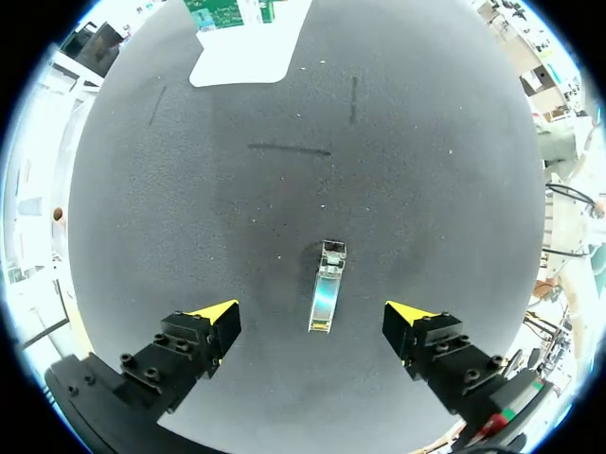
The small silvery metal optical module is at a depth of 11 centimeters.
